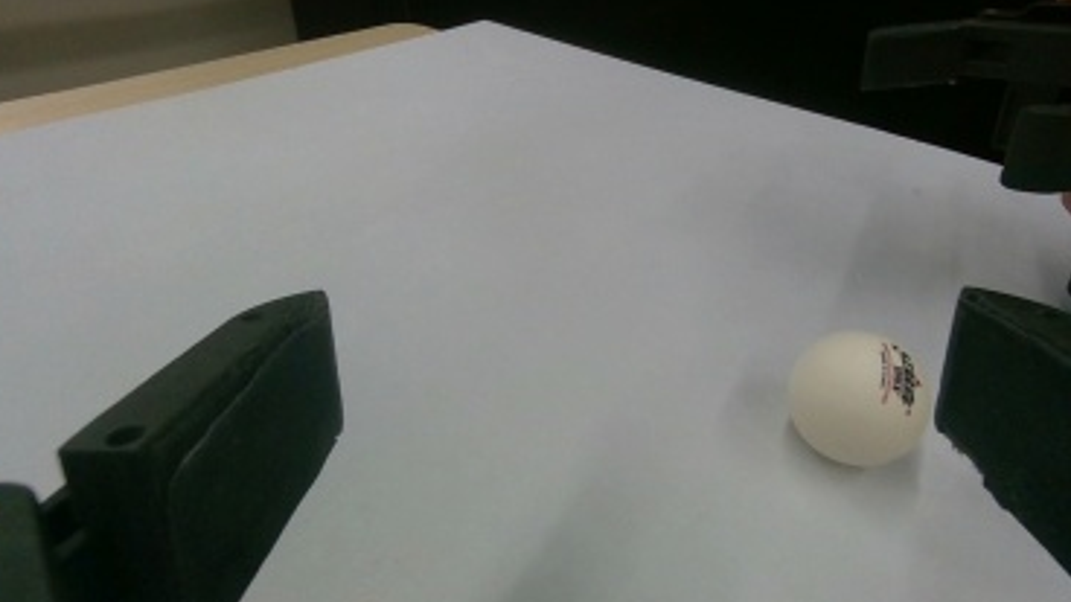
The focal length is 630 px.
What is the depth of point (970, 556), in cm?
17.7
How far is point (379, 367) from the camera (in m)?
0.21
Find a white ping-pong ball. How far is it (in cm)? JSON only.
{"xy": [857, 394], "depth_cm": 17.6}
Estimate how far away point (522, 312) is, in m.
0.24
